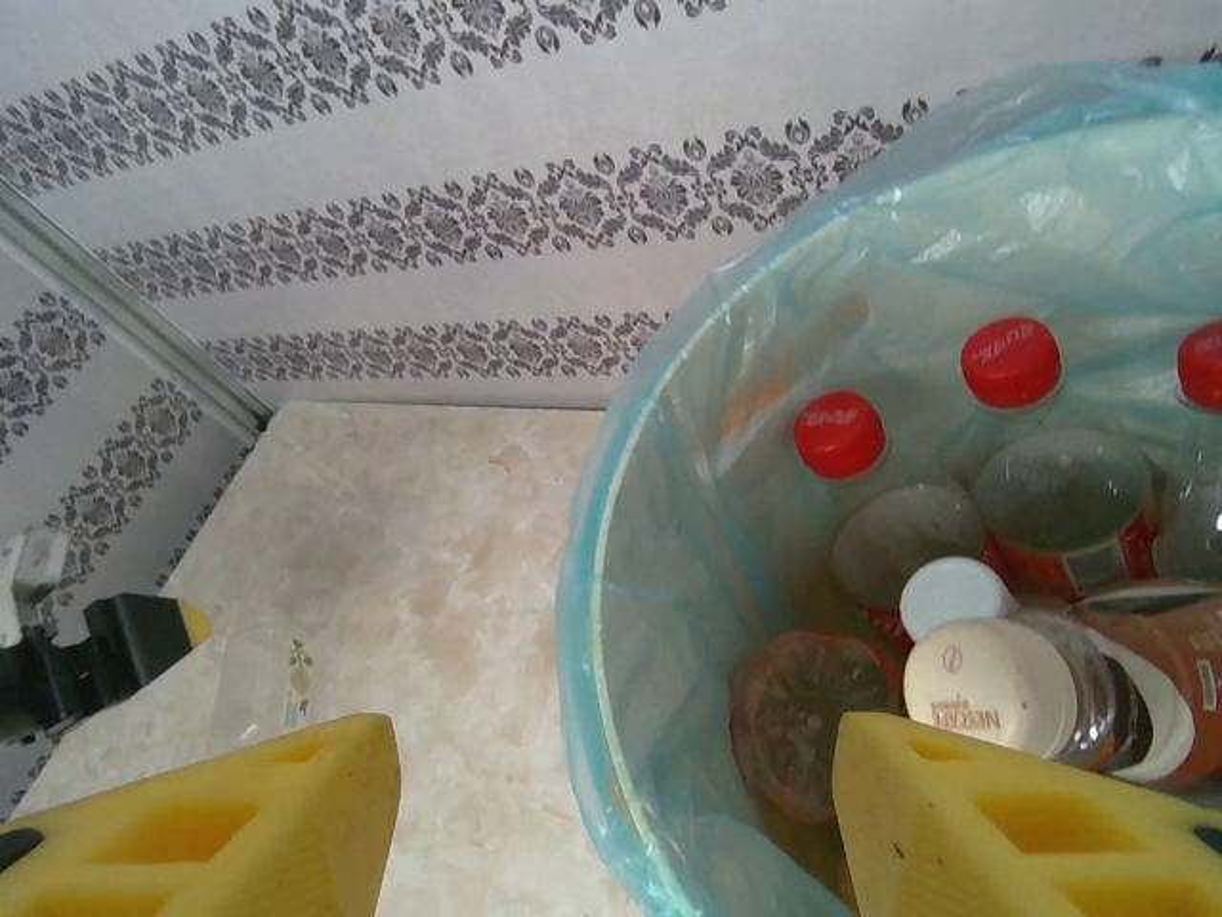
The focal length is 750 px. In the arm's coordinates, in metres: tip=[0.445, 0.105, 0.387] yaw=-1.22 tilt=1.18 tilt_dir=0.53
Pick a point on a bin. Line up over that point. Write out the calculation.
Bin: at (631, 574)
Where the gripper would land: (785, 889)
Error right in the image ≈ -0.029 m
Error up in the image ≈ 0.079 m
Image right, in the arm's axes = (cos(yaw), sin(yaw)) = (cos(-1.22), sin(-1.22)) = (0.344, -0.939)
Image up, in the arm's axes = (-sin(yaw), cos(yaw)) = (0.939, 0.344)
Move = error right × image right + error up × image up = -0.029 × (0.344, -0.939) + 0.079 × (0.939, 0.344) = (0.064, 0.054) m
Target = tip + move = (0.445, 0.105) + (0.064, 0.054) = (0.509, 0.159) m
Length of the move = √(0.064² + 0.054²) = 0.084 m
Lined up to begin with (within 0.02 m)? 0.084 ≥ 0.02, so no
